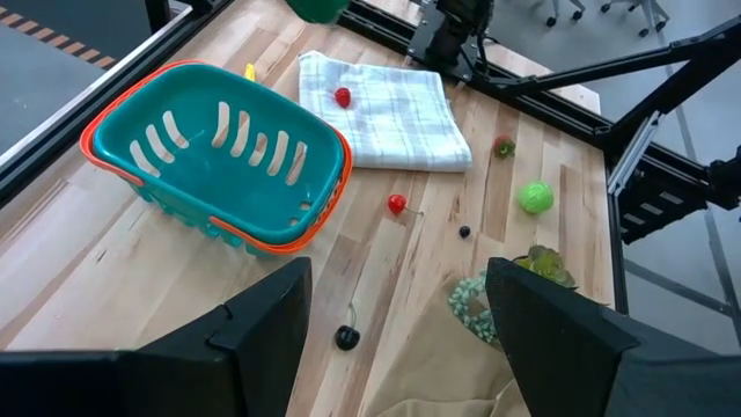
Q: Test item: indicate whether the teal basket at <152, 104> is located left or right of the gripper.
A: left
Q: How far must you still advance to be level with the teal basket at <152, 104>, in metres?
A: 0.314
